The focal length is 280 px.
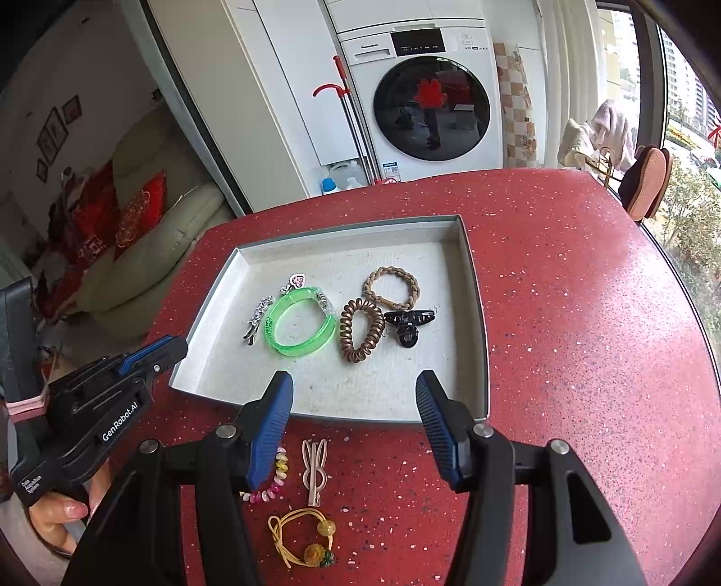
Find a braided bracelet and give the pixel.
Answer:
[391, 288]

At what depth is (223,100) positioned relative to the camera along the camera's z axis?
670 millimetres

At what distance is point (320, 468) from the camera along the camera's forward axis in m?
0.186

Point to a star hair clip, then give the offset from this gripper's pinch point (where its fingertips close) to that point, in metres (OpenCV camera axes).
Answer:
(256, 320), offset (-0.107, -0.023, 0.163)

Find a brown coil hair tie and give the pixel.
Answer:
(361, 331)

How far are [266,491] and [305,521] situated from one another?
0.041 m

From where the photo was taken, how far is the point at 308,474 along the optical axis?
0.609ft

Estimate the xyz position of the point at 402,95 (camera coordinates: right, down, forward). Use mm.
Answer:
(199, -850, 856)

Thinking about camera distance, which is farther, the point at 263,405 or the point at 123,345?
the point at 123,345

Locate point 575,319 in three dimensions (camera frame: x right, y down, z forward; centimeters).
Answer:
(20.3, 1.1, 19.3)

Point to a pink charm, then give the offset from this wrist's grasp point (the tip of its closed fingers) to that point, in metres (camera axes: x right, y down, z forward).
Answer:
(295,282), offset (-0.064, -0.064, 0.170)

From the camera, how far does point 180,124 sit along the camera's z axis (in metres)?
0.733

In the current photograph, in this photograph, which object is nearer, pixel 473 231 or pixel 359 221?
pixel 473 231

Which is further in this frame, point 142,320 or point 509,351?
point 142,320

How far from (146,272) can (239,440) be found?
3.597ft

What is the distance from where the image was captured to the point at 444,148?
1026mm

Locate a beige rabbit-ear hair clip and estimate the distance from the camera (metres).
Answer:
[314,468], 0.186 metres

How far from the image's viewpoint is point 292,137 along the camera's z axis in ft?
2.930

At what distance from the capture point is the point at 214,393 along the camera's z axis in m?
0.255

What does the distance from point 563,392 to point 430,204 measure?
0.933ft

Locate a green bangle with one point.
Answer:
[299, 329]

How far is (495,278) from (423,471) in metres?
0.190

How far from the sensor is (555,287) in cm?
21.9
